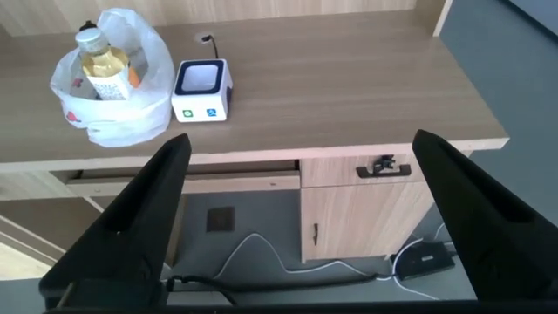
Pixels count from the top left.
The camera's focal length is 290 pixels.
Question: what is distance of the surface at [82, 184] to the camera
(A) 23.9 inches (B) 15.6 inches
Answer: (A) 23.9 inches

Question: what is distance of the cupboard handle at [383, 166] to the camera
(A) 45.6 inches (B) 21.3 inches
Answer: (B) 21.3 inches

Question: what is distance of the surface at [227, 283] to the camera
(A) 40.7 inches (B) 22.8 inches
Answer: (A) 40.7 inches

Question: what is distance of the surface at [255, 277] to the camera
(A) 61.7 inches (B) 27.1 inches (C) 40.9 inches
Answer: (C) 40.9 inches

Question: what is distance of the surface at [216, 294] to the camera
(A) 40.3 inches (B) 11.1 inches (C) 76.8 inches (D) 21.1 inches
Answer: (A) 40.3 inches

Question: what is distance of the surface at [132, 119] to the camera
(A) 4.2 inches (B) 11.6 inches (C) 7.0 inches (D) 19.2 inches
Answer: (D) 19.2 inches

